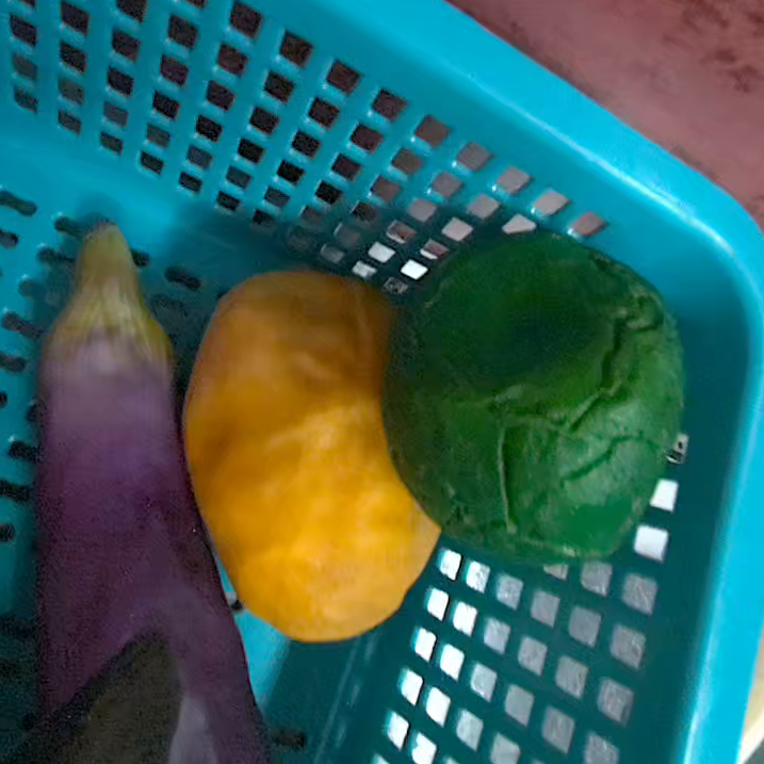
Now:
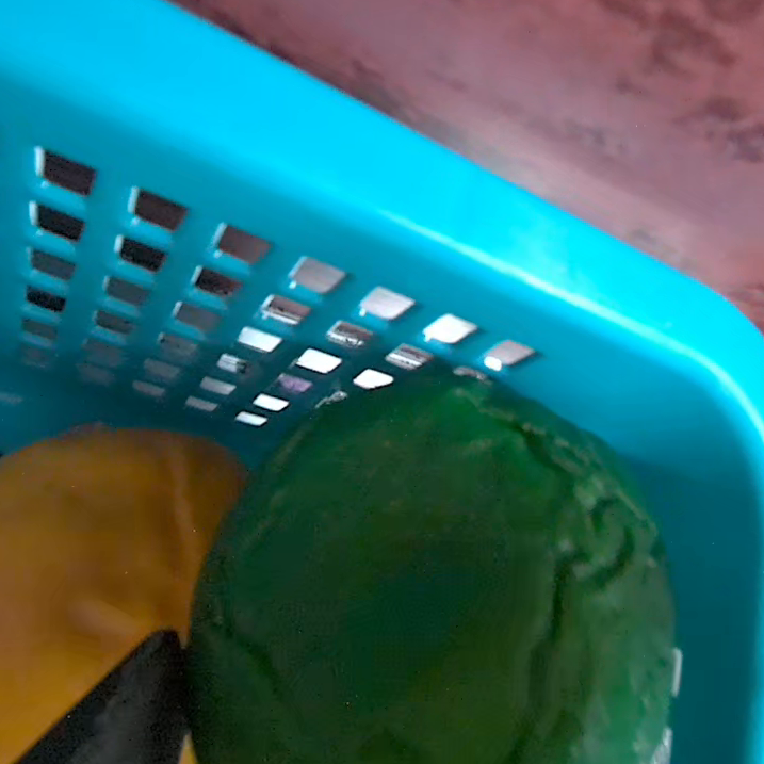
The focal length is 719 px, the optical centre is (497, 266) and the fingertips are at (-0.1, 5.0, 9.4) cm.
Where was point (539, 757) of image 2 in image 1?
[608, 406]
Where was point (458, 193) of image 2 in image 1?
[564, 103]
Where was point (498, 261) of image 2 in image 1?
[583, 148]
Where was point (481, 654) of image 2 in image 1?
[575, 353]
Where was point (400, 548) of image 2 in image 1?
[522, 307]
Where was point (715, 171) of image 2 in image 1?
[721, 97]
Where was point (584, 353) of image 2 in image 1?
[637, 224]
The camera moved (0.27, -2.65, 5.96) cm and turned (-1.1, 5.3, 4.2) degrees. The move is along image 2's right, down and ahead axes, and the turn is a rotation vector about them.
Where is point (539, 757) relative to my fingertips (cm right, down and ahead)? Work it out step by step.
Same point in image 1: (608, 406)
Lens distortion: small
Without the rotation = (608, 406) rotated by (1.1, -5.3, -4.2) degrees = (550, 384)
Parallax in y = 384 - 757 = -373 px
Pixels from centre = 384 - 266 = 118 px
Depth = (focal length × move down - pixels from centre × move ahead) / parallax = (719 × (-2.65) - 118 × 5.96) / (-373) = (-1905.35 - 703.28) / (-373) = -2608.63 / (-373) = 7.0 cm
Right of the camera ≈ 0.4 cm
Down from the camera ≈ 4.5 cm
From the fingertips = (right, down, depth) - fingertips = (0.4, 4.5, 7.0) - (-0.1, 5.0, 9.4) = (0.5, -0.5, -2.4) cm
Between the fingers? maybe
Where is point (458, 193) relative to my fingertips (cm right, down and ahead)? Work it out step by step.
Same point in image 1: (564, 103)
Lens distortion: small, but non-square pixels can throw off triangulation
Depth ≈ 8.9 cm
Right of the camera = (x - centre x) × depth / focal length = (458 - 497) × 8.9 / 719 = -0.5 cm
Down from the camera = (y - centre y) × depth / focal length = (193 - 266) × 8.9 / 719 = -0.9 cm
From the fingertips = (right, down, depth) - fingertips = (-0.5, -0.9, 8.9) - (-0.1, 5.0, 9.4) = (-0.4, -5.9, -0.5) cm
Between the fingers? no
